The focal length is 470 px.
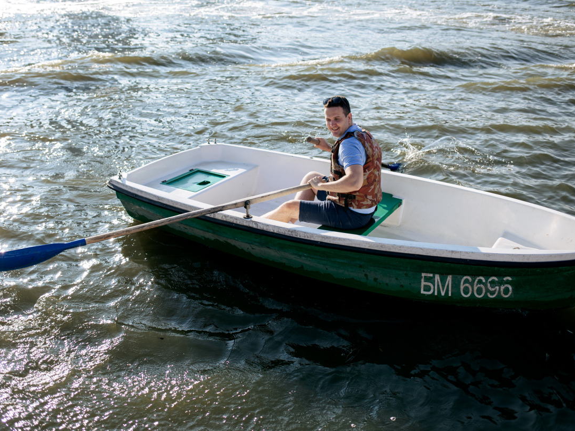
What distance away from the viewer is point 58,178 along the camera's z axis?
7006 mm

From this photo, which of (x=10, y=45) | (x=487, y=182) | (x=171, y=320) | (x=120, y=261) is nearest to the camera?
(x=171, y=320)

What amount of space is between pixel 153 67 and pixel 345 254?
34.5ft

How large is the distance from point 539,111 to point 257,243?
760 centimetres

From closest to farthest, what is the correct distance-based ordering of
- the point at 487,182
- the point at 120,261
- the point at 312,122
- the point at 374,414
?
the point at 374,414
the point at 120,261
the point at 487,182
the point at 312,122

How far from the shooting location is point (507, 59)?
549 inches

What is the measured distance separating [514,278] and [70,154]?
691 cm

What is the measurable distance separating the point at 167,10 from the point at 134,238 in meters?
19.5

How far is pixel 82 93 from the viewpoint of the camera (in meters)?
10.7

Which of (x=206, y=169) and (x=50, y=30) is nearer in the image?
(x=206, y=169)

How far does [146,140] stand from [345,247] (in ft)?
18.4

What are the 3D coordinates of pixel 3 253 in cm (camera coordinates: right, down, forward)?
(-253, 34, 421)

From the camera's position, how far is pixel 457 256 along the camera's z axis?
3832 millimetres

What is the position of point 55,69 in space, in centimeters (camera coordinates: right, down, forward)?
(-591, -372, 1205)

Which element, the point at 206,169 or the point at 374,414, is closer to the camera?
the point at 374,414

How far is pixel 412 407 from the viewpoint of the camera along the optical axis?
3511mm

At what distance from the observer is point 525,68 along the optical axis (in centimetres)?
1278

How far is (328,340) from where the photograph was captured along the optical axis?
4.14m

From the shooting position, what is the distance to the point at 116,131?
8.83 meters

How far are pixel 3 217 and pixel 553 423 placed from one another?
6176 millimetres

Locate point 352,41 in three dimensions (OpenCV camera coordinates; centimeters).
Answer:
(227, -609, 1653)

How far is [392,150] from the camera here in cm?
815

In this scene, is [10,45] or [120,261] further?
[10,45]
